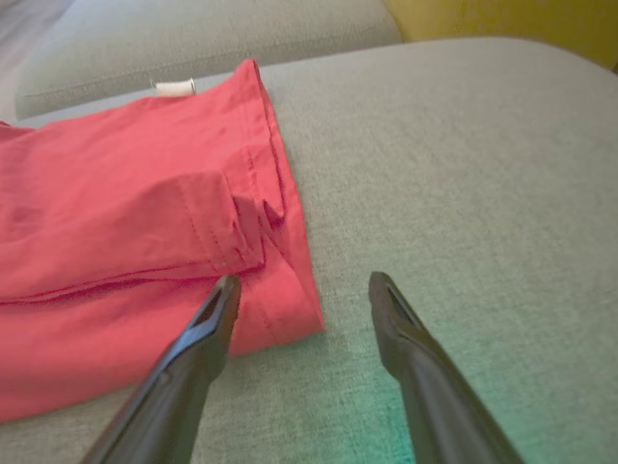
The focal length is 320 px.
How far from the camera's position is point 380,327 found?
0.292ft

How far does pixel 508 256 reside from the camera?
14.0cm

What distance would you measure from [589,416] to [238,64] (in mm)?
455

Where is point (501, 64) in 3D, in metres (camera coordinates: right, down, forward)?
(0.156, -0.136, 0.267)

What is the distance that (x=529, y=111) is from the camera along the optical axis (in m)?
0.214

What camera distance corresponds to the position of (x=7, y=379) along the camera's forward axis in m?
0.100

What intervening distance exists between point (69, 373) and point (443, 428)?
0.118 m

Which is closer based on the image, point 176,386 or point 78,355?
point 176,386

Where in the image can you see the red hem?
[273,309]

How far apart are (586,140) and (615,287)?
0.108 m

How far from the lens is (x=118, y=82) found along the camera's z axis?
1.322ft

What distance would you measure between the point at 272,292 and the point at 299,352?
1.01 inches

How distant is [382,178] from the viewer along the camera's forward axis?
0.568 ft

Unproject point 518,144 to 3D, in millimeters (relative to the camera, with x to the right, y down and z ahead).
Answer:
(122, -51, 190)

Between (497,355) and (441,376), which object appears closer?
(441,376)

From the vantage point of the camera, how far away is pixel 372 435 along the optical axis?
0.324 feet

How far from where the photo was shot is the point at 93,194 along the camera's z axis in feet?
0.560

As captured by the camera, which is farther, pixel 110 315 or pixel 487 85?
pixel 487 85
